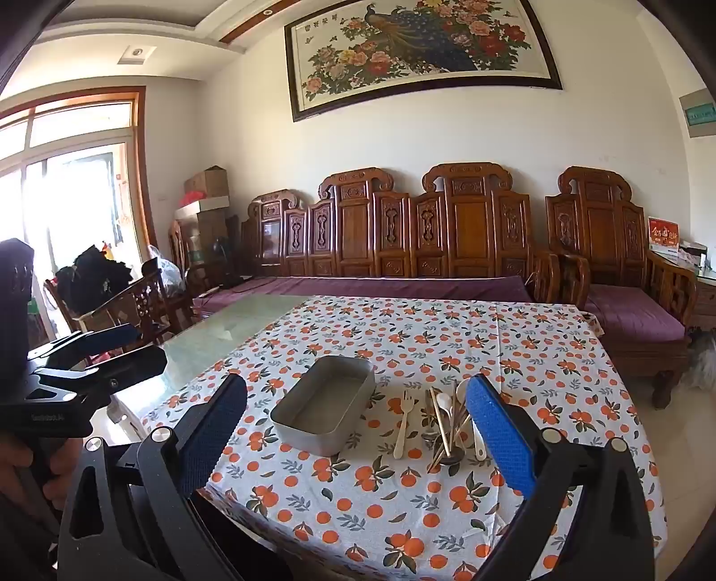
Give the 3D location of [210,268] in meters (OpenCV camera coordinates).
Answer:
(-1.125, -0.253, 1.905)

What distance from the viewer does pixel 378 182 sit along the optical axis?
1587 mm

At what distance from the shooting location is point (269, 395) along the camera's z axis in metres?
0.544

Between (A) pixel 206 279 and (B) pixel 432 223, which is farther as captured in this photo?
(A) pixel 206 279

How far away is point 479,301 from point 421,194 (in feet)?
3.089

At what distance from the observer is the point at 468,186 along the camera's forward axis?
4.461 ft

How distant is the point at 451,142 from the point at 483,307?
43.22 inches

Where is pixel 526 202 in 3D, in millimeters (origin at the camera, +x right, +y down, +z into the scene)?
(923, -542, 1224)

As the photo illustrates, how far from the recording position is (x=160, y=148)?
1.743m

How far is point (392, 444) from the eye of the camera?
1.292ft

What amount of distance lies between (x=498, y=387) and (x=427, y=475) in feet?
0.785

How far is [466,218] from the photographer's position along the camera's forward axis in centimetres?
140.1

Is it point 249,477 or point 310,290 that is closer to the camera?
point 249,477

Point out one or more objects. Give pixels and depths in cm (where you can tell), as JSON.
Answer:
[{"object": "orange-print tablecloth", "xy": [515, 358], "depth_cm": 54.1}, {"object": "empty grey metal tray", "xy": [323, 405], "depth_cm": 49.9}, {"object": "cream fork", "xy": [403, 425], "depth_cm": 42.1}, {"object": "glass-topped table", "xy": [210, 335]}]

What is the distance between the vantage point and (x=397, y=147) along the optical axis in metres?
1.488

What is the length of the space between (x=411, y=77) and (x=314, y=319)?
5.055ft

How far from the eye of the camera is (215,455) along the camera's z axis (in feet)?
0.267

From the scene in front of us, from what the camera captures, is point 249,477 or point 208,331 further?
point 208,331
